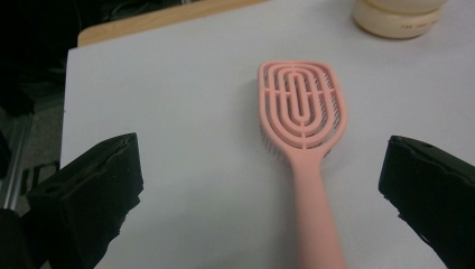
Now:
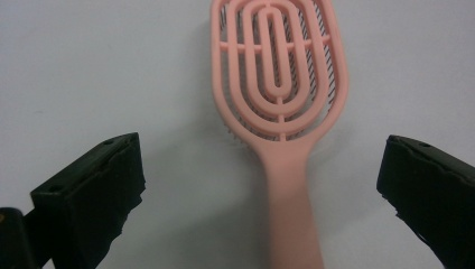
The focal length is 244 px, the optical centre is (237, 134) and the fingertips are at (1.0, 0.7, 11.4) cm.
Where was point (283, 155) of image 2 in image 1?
[305, 158]
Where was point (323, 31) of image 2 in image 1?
[330, 87]
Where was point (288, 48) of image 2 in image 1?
[307, 95]
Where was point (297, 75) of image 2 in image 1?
[314, 110]
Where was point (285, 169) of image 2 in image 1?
[306, 168]
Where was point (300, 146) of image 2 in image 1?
[316, 153]
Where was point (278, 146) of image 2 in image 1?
[301, 152]
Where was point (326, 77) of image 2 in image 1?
[332, 112]
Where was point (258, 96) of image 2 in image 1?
[288, 121]
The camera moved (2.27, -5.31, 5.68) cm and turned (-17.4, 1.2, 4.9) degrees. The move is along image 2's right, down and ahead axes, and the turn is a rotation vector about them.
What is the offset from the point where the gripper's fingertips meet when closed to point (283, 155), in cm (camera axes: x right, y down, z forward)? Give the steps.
Same point in image 1: (305, 158)
Lens distortion: small
Without the rotation = (305, 158) rotated by (17.4, -1.2, -4.9) degrees = (299, 77)
Parallax in y = 77 - 155 = -78 px
Pixels from centre = 77 - 134 = -57 px
Depth = (focal length * move down - pixels from centre * move ahead) / parallax = (244 * (-5.31) - (-57) * 5.68) / (-78) = (-1295.64 - (-323.76)) / (-78) = -971.88 / (-78) = 12.5 cm
Right of the camera = (x - centre x) * depth / focal length = (283 - 237) * 12.5 / 244 = 2.4 cm
Down from the camera = (y - centre y) * depth / focal length = (155 - 134) * 12.5 / 244 = 1.1 cm
From the fingertips = (right, down, depth) - fingertips = (2.4, 1.1, 12.5) - (1.0, 0.7, 11.4) = (1.4, 0.4, 1.1) cm
Would closing now pinch that exact spot? maybe
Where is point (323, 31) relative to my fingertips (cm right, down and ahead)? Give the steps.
Same point in image 1: (330, 87)
Lens distortion: small
Without the rotation = (330, 87) rotated by (17.4, -1.2, -4.9) degrees = (327, -5)
Parallax in y = -5 - 31 = -36 px
Pixels from centre = -5 - 134 = -139 px
Depth = (focal length * move down - pixels from centre * move ahead) / parallax = (244 * (-5.31) - (-139) * 5.68) / (-36) = (-1295.64 - (-789.52)) / (-36) = -506.12 / (-36) = 14.1 cm
Right of the camera = (x - centre x) * depth / focal length = (323 - 237) * 14.1 / 244 = 5.0 cm
Down from the camera = (y - centre y) * depth / focal length = (31 - 134) * 14.1 / 244 = -6.0 cm
From the fingertips = (right, down, depth) - fingertips = (5.0, -6.0, 14.1) - (1.0, 0.7, 11.4) = (4.0, -6.7, 2.7) cm
Would closing now pinch that exact spot? no
